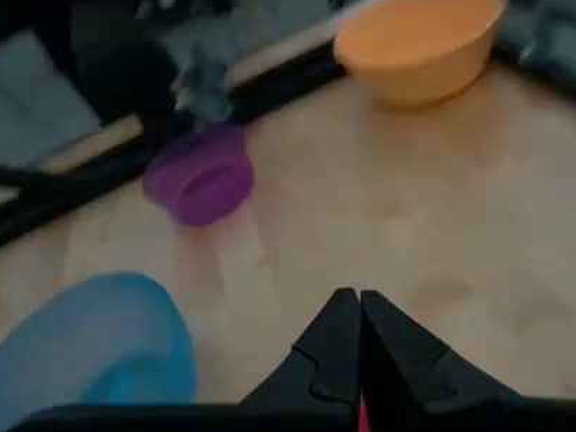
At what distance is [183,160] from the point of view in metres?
0.533

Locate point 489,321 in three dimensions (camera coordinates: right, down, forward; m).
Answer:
(0.131, 0.068, 0.291)

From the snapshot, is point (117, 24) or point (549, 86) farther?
point (117, 24)

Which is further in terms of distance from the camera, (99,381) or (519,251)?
(99,381)

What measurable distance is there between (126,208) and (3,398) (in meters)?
0.255

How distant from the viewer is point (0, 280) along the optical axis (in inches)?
21.45

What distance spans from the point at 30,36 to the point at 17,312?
21.47 inches

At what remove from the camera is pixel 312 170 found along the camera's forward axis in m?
0.468

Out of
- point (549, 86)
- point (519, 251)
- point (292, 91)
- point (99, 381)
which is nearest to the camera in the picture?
point (519, 251)

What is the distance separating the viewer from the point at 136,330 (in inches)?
14.78

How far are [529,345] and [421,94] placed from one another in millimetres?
273

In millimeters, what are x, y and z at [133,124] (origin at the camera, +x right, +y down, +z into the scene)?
(-228, -135, 697)

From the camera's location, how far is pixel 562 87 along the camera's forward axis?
0.406 m

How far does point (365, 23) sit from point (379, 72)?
11.2 centimetres

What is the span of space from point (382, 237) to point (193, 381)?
7.17 inches

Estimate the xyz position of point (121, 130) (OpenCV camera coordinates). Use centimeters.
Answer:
(-24.6, -12.7, 69.9)

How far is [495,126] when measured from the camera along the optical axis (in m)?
0.414

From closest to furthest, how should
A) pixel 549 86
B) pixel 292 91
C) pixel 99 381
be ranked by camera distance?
pixel 99 381, pixel 549 86, pixel 292 91

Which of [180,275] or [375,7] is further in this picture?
[375,7]

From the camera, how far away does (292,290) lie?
37.1 centimetres

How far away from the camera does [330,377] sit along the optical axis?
6.4 centimetres

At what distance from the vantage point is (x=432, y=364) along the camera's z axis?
66 millimetres

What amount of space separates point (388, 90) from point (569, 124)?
169 mm
